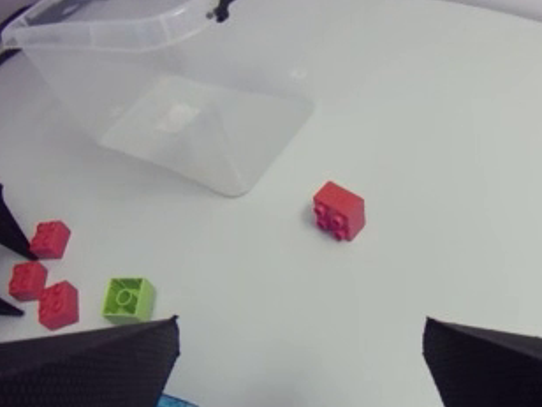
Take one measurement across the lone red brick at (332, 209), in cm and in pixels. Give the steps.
Real size: about 4.0 cm
Opposite edges: (314, 201), (363, 225)
Size in the image = sqrt((363 - 314)^2 + (225 - 201)^2) = 55 px
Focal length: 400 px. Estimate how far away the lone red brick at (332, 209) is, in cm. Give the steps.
Depth = focal length * real size / size in the image = 400 * 4.0 / 55 = 29.1 cm
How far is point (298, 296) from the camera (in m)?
0.27
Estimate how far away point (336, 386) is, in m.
0.23
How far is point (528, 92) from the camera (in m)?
0.36
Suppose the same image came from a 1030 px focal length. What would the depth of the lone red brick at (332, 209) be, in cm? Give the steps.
Depth = focal length * real size / size in the image = 1030 * 4.0 / 55 = 74.9 cm
